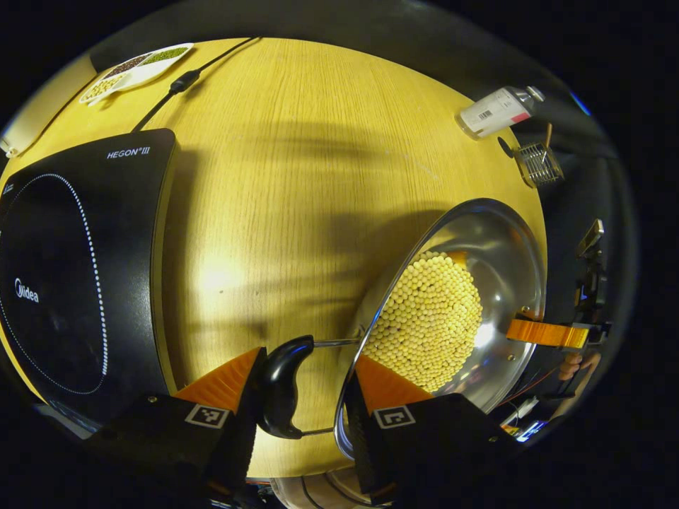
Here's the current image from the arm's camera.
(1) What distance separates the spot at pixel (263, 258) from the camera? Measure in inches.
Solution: 5.9 in.
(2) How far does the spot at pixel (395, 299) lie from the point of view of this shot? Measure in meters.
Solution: 0.186 m.
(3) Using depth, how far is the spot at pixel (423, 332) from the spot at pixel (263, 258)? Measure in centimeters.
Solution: 15.6 cm.
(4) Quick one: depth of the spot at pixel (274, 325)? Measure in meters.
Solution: 0.152 m.
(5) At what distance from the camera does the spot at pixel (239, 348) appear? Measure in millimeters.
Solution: 142 mm.
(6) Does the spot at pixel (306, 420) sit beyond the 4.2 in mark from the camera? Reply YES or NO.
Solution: YES.
